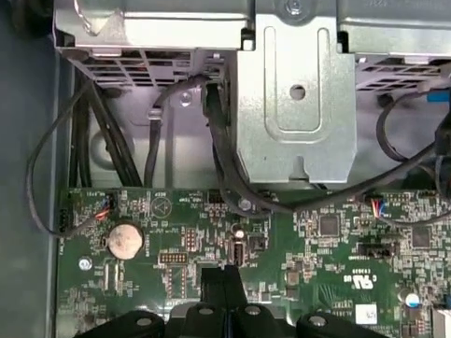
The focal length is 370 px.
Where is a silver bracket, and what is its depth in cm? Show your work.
Pixel: (296, 133)
Edges: (236, 74), (354, 74)
Span in pixels = 354 - 236 = 118 px
Physical span ≈ 4.8 cm
Distance from the camera = focal length · physical span / span in pixels = 370 · 4.8 / 118 = 15.1 cm
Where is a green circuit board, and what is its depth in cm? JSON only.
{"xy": [335, 260], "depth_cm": 22.4}
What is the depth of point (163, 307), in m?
0.218
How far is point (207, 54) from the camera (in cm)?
15.8
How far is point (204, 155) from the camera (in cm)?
24.0
